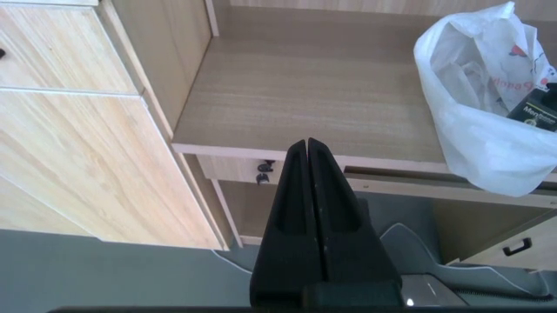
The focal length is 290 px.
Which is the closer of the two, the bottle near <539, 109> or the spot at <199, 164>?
The bottle near <539, 109>.
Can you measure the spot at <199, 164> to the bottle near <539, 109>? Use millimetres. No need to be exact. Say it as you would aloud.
Six hundred seven millimetres.
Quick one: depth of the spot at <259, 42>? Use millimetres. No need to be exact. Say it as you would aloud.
Six hundred seventy-one millimetres.
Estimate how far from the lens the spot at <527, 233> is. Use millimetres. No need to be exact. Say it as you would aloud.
Seven hundred thirty millimetres.
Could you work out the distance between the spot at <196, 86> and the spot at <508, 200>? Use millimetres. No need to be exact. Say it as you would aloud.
Six hundred eighty-six millimetres.
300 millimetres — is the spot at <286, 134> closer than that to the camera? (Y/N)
N.
